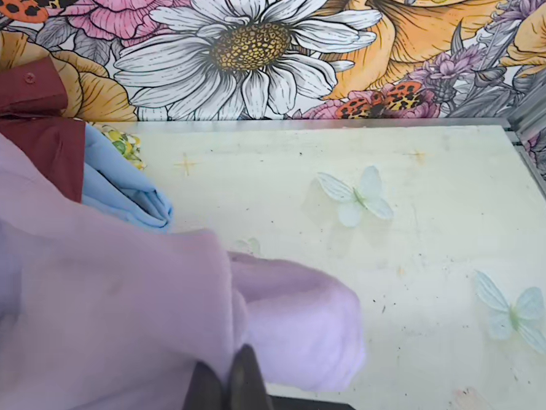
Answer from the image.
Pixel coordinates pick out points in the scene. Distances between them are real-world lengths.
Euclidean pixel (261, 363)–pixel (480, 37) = 24.7 in.
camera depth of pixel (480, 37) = 23.6 in.
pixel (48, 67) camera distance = 16.8 in.
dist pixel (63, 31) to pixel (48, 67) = 1.7 in.
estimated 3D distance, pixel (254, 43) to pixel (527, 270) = 19.5 in.
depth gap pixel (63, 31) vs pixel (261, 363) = 12.2 in.
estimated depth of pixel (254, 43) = 19.9 in.
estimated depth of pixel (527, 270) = 25.9 in.
